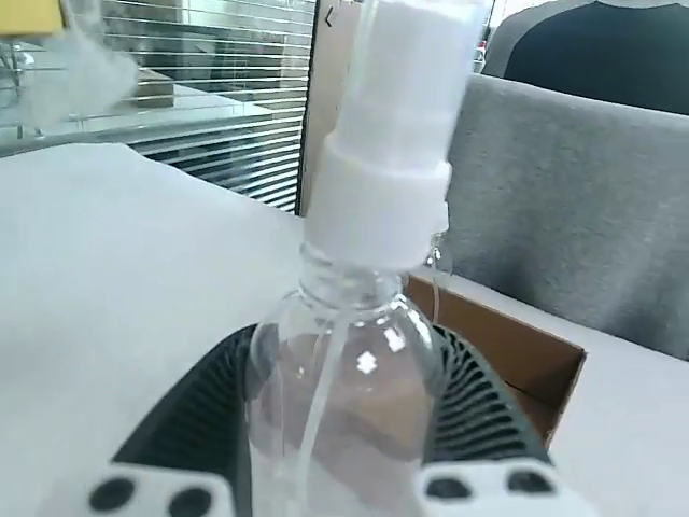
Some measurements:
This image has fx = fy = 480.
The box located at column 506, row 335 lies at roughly 345 millimetres from the camera.
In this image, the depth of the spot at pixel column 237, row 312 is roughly 403 millimetres.
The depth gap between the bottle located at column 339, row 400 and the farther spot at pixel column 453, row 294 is 255 millimetres.
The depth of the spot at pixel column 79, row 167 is 634 millimetres.
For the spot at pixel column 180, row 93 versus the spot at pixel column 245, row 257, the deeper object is the spot at pixel column 180, row 93.
